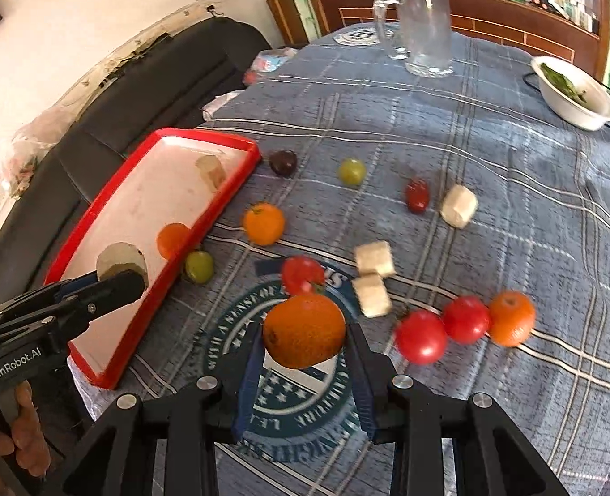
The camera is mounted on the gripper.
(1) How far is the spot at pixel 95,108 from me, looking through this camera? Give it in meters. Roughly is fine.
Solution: Depth: 0.70 m.
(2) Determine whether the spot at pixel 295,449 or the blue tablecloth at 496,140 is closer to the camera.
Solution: I'd say the spot at pixel 295,449.
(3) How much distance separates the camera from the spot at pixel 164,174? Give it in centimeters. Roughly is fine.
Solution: The spot at pixel 164,174 sits about 33 cm away.
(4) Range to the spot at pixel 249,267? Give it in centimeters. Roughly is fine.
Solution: 23 cm, roughly.
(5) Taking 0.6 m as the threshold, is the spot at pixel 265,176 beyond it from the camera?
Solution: No.
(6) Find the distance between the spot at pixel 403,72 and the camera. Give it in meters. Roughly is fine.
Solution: Approximately 0.34 m.
